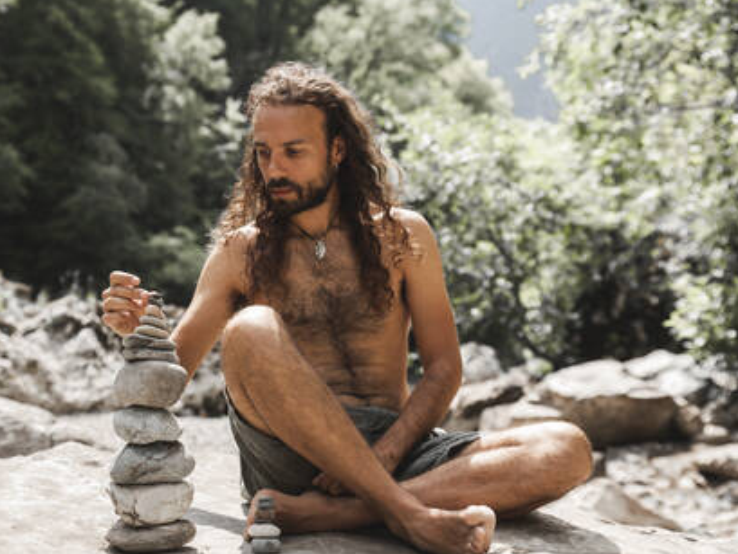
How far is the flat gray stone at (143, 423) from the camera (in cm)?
238.5
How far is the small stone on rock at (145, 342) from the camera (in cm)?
243.6
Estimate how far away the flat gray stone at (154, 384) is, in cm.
239.3
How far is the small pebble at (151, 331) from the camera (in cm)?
245.3
